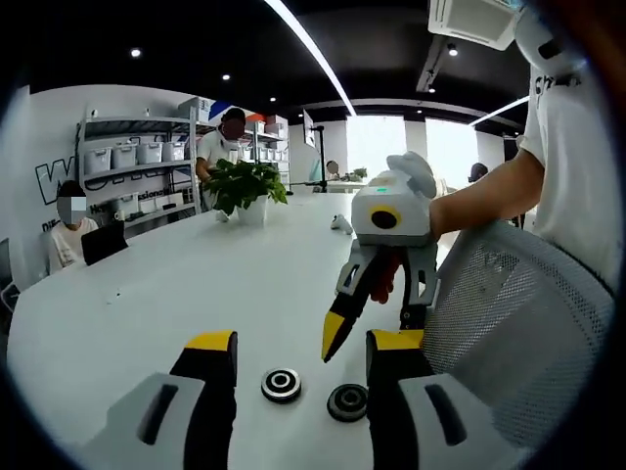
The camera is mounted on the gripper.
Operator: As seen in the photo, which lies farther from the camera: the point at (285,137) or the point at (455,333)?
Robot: Between the point at (455,333) and the point at (285,137), the one that lies farther from the camera is the point at (285,137).
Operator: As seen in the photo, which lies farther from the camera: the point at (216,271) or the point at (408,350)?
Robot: Between the point at (408,350) and the point at (216,271), the one that lies farther from the camera is the point at (216,271).
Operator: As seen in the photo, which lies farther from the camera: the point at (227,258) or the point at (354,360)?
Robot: Between the point at (354,360) and the point at (227,258), the one that lies farther from the camera is the point at (227,258).
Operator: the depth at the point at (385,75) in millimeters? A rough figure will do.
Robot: The z-distance from the camera to the point at (385,75) is 3219 mm.
